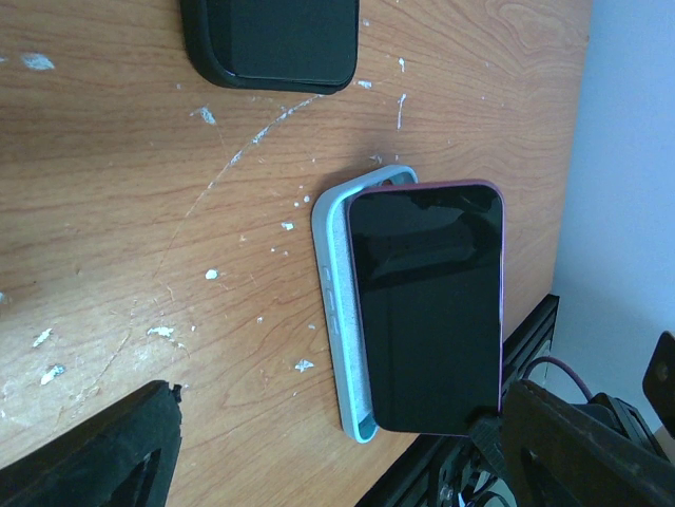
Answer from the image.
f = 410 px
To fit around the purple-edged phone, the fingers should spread 3 in.
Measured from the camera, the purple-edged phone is 7 in away.
